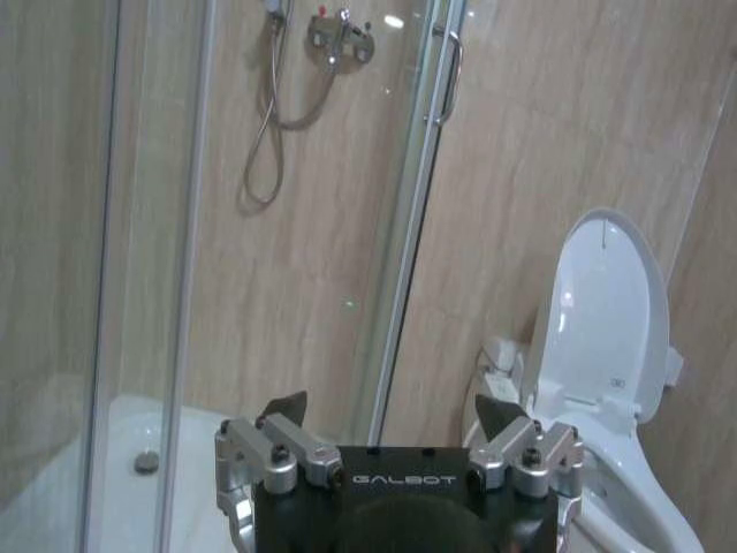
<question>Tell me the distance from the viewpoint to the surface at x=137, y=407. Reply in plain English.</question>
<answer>Relative to the camera, the surface at x=137, y=407 sits at a depth of 4.2 ft.</answer>
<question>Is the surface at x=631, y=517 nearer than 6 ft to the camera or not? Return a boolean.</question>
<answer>True</answer>
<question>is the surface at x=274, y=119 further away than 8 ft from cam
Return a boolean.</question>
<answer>False</answer>
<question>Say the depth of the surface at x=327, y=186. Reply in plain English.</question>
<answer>The camera is separated from the surface at x=327, y=186 by 4.2 ft.</answer>
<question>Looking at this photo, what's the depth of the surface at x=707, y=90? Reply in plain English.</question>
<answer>The surface at x=707, y=90 is at a depth of 4.5 ft.</answer>
